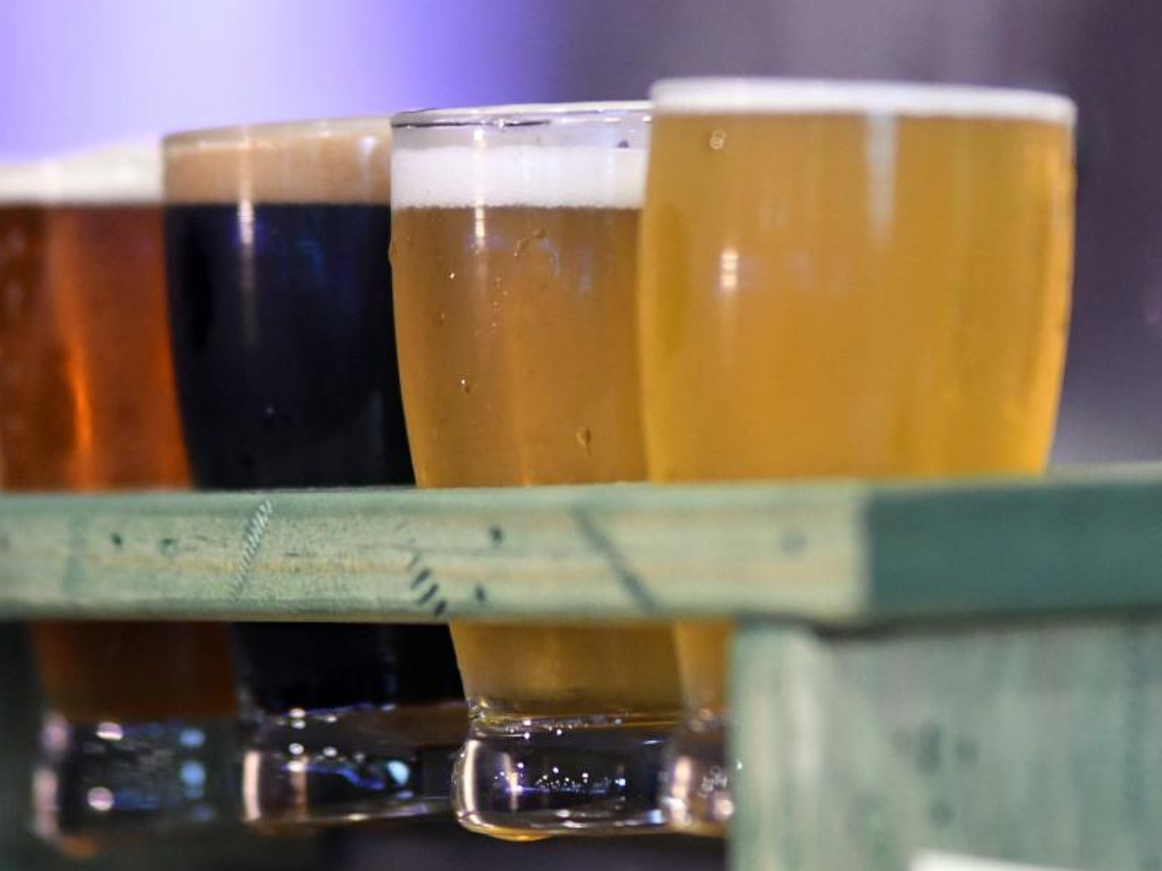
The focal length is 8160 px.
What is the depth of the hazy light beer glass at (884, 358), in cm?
112.0
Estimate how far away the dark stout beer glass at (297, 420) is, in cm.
122.4
